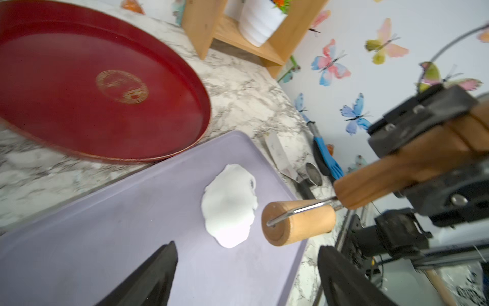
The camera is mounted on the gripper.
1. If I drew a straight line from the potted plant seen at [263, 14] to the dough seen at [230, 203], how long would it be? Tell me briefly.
Just about 50cm.
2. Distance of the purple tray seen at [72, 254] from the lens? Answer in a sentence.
It's 16cm away.
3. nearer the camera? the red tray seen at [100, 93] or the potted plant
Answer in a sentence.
The red tray is nearer the lens.
